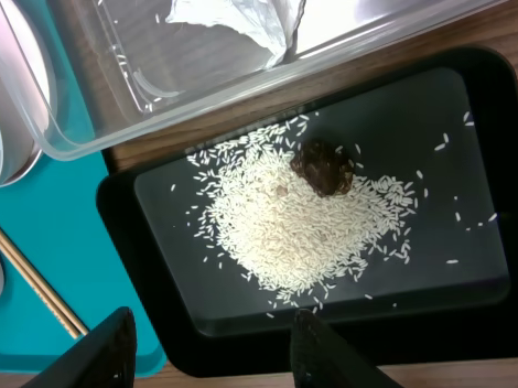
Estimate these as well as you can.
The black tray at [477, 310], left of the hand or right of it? Easy: right.
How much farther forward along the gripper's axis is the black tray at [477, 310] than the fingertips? The black tray at [477, 310]: 12.3 centimetres.
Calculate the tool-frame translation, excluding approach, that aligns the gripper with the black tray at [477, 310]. The gripper should go 18.6 centimetres to the right and 10.5 centimetres down.
